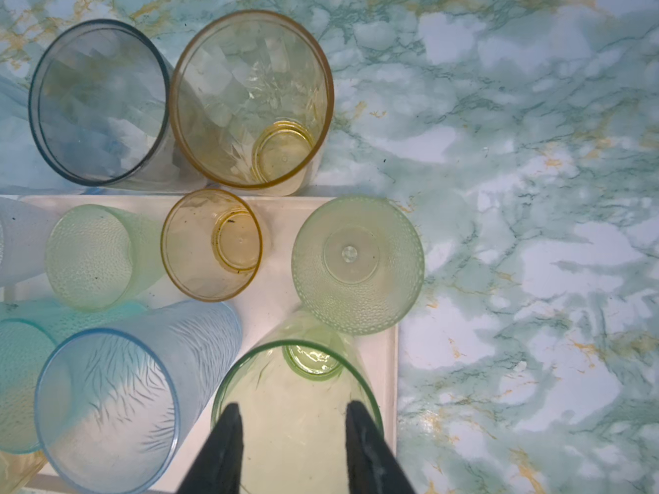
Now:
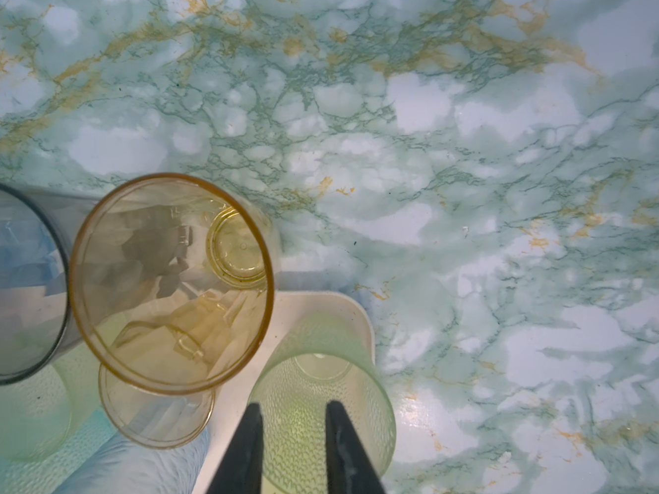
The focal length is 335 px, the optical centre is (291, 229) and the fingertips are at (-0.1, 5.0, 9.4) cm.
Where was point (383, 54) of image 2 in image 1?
out of view
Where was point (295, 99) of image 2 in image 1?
[337, 34]
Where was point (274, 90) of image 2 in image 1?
[318, 27]
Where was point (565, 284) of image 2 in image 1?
[578, 201]
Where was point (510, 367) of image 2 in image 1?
[526, 278]
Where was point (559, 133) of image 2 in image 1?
[571, 65]
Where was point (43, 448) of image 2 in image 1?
[104, 304]
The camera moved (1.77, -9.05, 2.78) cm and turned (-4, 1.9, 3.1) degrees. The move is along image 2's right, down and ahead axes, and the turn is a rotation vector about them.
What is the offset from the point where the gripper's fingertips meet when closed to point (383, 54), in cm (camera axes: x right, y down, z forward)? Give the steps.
In image 1: out of view, so can't triangulate
Depth by eye ~ 24.9 cm
Right of the camera ~ 6.7 cm
Down from the camera ~ -12.3 cm
Offset = (right, down, depth) - fingertips = (6.7, -12.3, 24.9) - (-0.1, 5.0, 9.4) = (6.8, -17.3, 15.5) cm
Is that point where the fingertips would close? no
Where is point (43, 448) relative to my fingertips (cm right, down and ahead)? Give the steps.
In image 1: (104, 304)
Lens distortion: small
Without the rotation = (104, 304) rotated by (4, -1.9, -3.1) degrees = (96, 291)
Shift in y = 291 - 448 = -157 px
Pixels from centre = 291 - 229 = 62 px
Depth = (focal length * move down - pixels from centre * move ahead) / shift = (335 * (-9.05) - 62 * 2.78) / (-157) = (-3031.75 - 172.36) / (-157) = -3204.11 / (-157) = 20.4 cm
Right of the camera ~ -15.3 cm
Down from the camera ~ 12.6 cm
Offset = (right, down, depth) - fingertips = (-15.3, 12.6, 20.4) - (-0.1, 5.0, 9.4) = (-15.2, 7.6, 11.0) cm
Is that point where the fingertips would close? no
